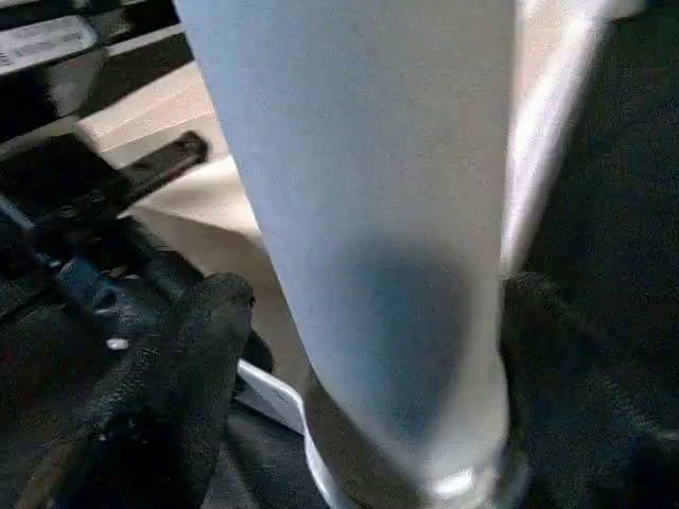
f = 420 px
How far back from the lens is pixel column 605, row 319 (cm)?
About 17.2 cm from the camera.
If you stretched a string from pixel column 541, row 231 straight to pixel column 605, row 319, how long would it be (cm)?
Looks like 5.9 cm.
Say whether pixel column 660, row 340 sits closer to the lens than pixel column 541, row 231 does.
Yes.
